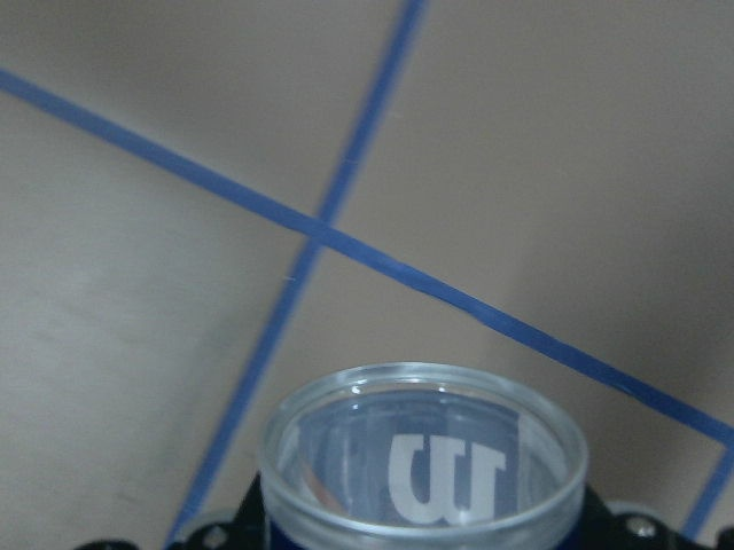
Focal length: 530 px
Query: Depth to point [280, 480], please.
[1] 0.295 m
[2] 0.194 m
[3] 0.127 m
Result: 3
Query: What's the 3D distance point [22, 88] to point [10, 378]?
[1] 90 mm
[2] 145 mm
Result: 2
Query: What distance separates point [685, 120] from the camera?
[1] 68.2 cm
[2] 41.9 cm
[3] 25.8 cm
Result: 3
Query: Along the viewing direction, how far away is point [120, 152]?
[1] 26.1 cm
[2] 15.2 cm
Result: 1
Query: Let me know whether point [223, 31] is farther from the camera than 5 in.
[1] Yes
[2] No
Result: 1
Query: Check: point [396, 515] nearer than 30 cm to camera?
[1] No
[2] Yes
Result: 2
